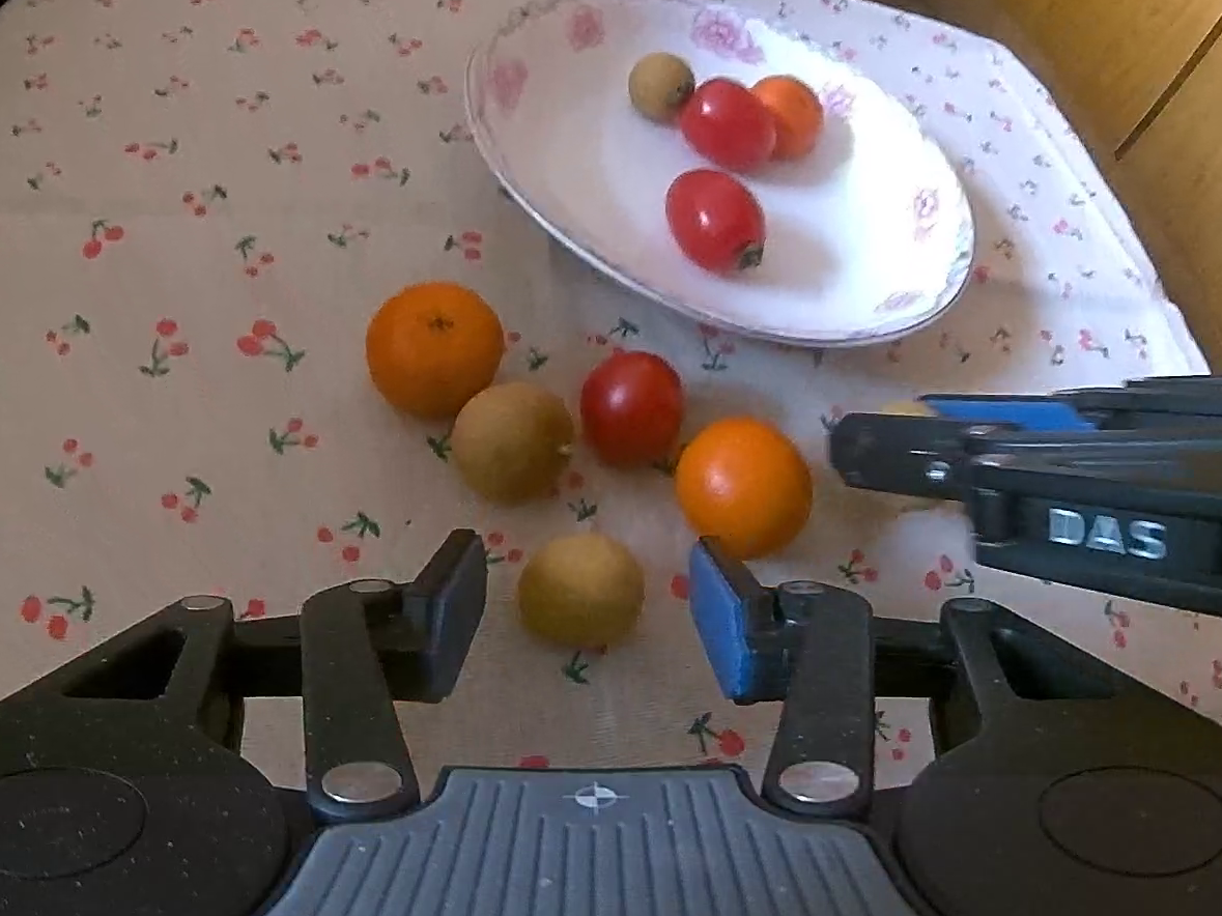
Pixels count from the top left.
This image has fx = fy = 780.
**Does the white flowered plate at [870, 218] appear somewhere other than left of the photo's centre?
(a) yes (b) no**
a

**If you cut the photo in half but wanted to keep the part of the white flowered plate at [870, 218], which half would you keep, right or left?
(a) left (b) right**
b

